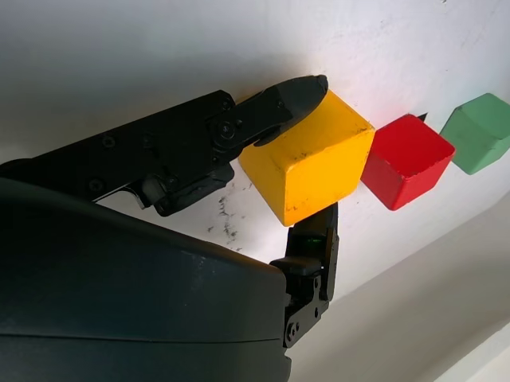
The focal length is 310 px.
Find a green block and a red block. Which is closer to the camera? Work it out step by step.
Green block: pixel (476, 127), depth ≈ 26.7 cm
Red block: pixel (409, 157), depth ≈ 21.5 cm
Compare the depths: 21.5 < 26.7
Closer to the camera: red block
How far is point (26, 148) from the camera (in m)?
0.12
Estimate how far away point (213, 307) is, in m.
0.07
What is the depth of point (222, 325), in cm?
7.4
